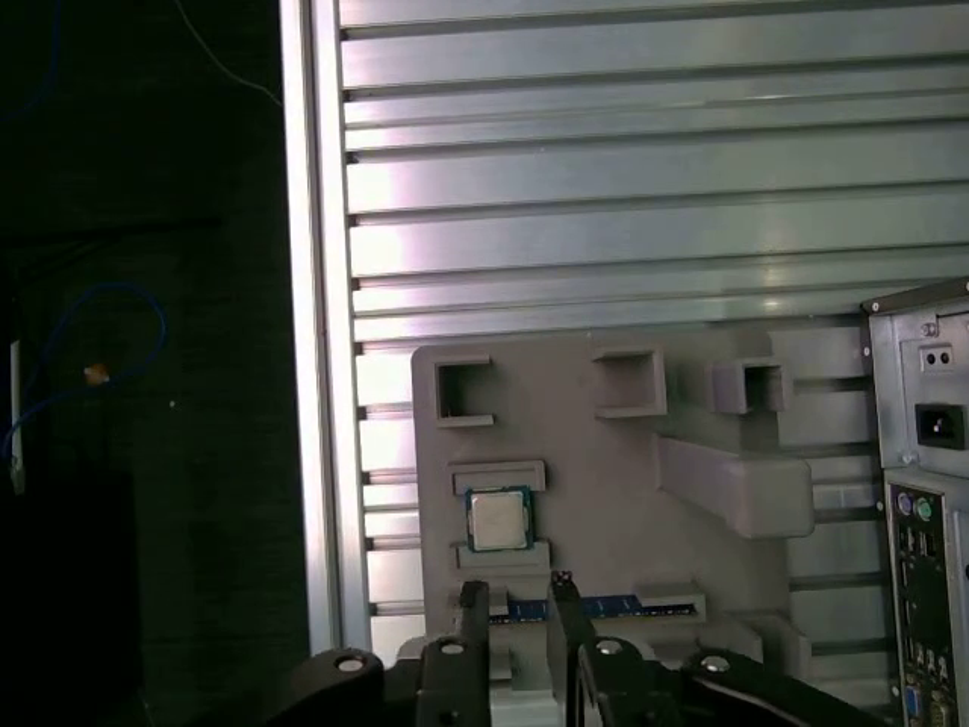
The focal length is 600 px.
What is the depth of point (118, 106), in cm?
125.3
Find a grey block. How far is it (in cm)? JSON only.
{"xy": [762, 496], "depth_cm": 21.9}
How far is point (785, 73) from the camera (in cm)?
37.3
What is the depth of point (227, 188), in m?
1.242
